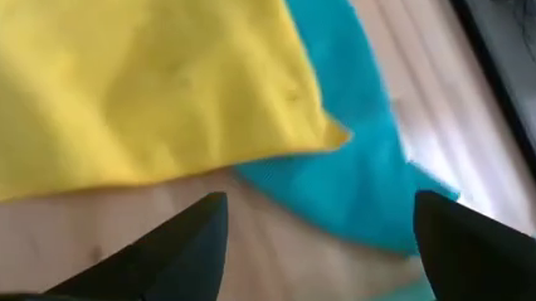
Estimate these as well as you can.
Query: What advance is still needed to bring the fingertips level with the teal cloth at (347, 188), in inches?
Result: 6.3 in
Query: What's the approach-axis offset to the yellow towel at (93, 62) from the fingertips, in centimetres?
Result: 13.5 cm
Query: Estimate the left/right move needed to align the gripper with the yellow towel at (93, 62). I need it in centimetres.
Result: 12.0 cm to the left
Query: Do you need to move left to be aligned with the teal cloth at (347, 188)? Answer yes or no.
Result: no
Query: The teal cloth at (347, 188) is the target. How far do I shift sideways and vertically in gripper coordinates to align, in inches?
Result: 1.3 in to the right / 3.1 in down
